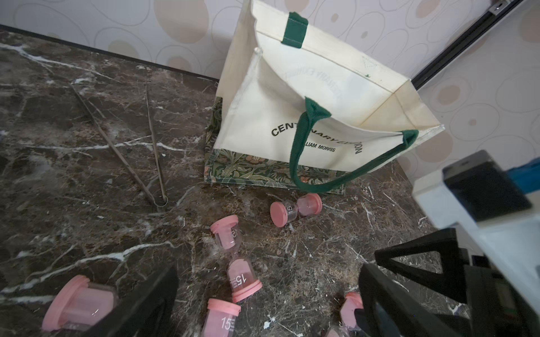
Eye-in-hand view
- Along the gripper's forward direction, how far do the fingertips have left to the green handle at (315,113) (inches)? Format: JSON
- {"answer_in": 5.5}
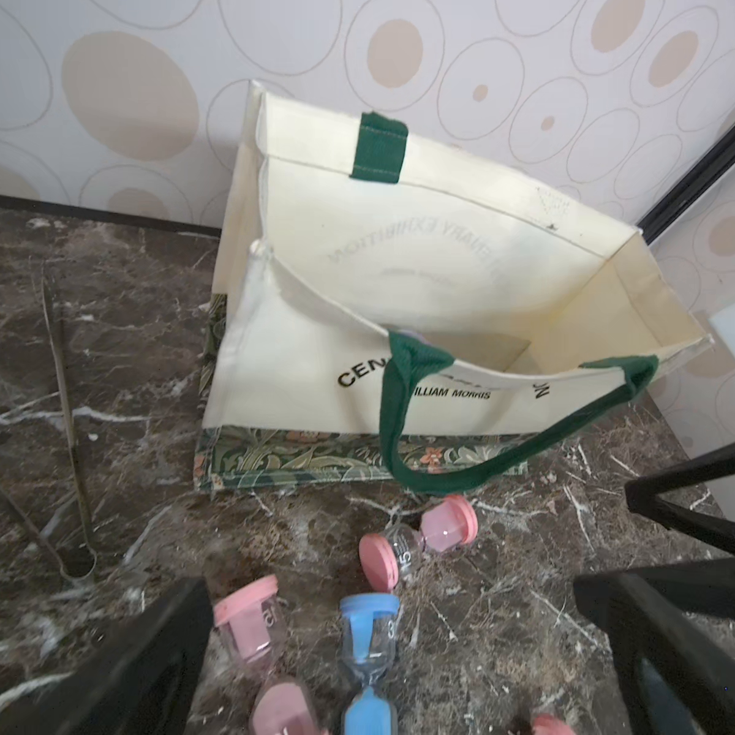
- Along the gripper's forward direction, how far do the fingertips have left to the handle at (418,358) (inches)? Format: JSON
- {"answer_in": 4.2}
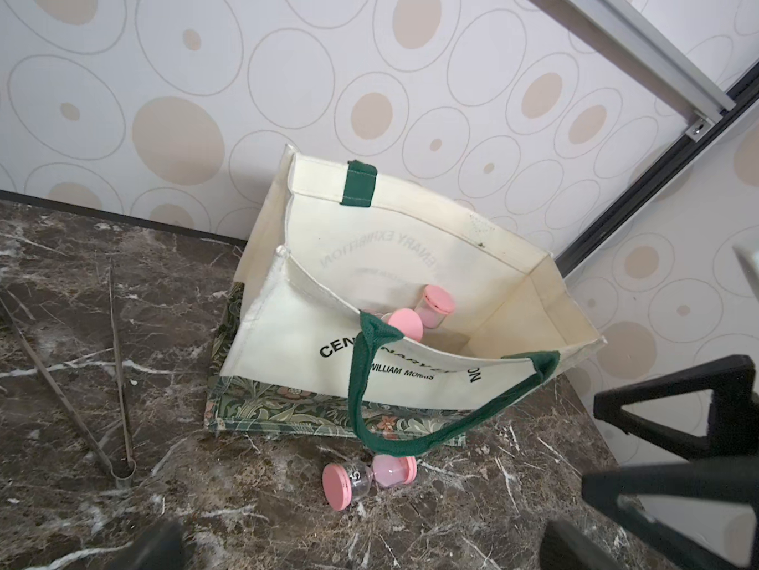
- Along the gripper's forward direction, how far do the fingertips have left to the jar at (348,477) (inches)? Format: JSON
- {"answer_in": 8.1}
